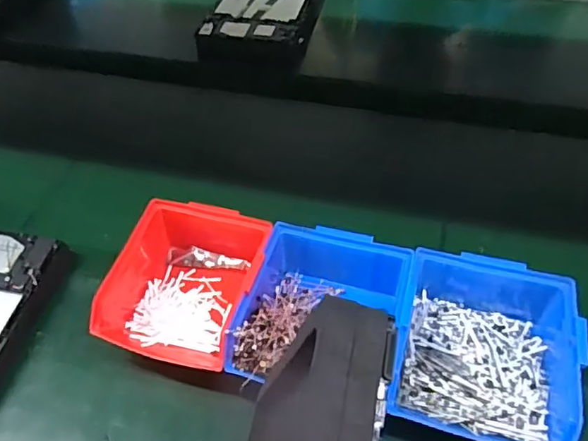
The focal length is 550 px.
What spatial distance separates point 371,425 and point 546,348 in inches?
12.64

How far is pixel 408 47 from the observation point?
144.6 cm

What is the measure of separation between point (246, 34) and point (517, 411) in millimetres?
601

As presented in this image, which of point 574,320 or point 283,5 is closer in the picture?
point 574,320

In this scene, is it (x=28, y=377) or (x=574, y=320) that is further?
(x=28, y=377)

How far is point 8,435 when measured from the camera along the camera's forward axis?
425 millimetres

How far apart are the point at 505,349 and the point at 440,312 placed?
0.056 meters

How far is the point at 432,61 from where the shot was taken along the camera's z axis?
145.6cm

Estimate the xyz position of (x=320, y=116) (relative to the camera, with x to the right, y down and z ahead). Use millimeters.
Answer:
(48, -187, 992)

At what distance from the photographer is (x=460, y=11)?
1.376 meters

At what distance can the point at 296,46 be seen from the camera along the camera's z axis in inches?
30.63

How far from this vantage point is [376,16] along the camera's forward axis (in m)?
1.348

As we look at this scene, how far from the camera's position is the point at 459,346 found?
44.2 centimetres

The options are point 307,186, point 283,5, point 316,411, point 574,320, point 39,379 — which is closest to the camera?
point 316,411

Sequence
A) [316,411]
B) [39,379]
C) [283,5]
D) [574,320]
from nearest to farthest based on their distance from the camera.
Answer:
[316,411] → [574,320] → [39,379] → [283,5]

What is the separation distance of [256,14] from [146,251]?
46.1cm

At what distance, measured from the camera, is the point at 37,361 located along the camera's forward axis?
46.4 centimetres

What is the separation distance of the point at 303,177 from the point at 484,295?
578 millimetres

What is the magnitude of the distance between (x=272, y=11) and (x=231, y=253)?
0.468 m

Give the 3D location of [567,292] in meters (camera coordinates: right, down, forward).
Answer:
(0.207, 0.055, 0.426)

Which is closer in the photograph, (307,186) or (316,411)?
(316,411)

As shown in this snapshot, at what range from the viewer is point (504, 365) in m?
0.428

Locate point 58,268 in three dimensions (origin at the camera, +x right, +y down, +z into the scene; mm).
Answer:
(-223, 46, 504)
